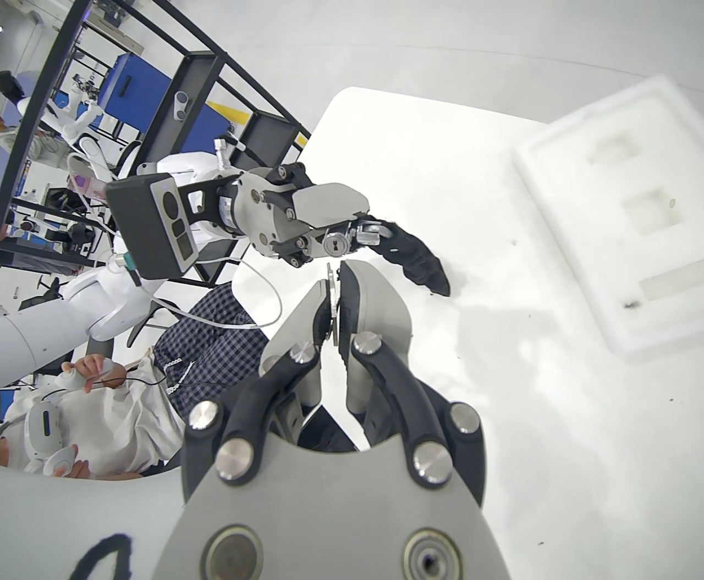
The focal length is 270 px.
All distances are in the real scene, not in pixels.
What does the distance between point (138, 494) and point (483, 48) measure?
1760mm

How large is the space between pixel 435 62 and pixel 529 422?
1533 millimetres

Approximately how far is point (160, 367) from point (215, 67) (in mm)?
950

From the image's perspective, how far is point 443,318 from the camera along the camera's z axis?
0.414 meters

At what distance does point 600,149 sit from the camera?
0.308 meters

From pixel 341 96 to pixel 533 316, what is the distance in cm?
63.5

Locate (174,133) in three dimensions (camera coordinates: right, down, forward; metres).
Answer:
(-0.542, -0.472, 0.827)

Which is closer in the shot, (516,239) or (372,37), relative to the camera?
(516,239)

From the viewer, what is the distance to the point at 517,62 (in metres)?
0.998

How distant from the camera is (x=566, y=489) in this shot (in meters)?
0.292

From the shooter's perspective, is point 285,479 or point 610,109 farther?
point 610,109

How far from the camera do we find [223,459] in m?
0.056

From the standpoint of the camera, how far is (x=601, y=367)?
11.75 inches

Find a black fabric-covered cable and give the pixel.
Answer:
(414, 258)

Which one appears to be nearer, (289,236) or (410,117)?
(289,236)

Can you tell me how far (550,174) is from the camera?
0.337 m

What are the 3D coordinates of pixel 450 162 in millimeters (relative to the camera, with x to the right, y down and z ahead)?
(191, -203, 448)

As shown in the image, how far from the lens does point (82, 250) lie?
4051 millimetres
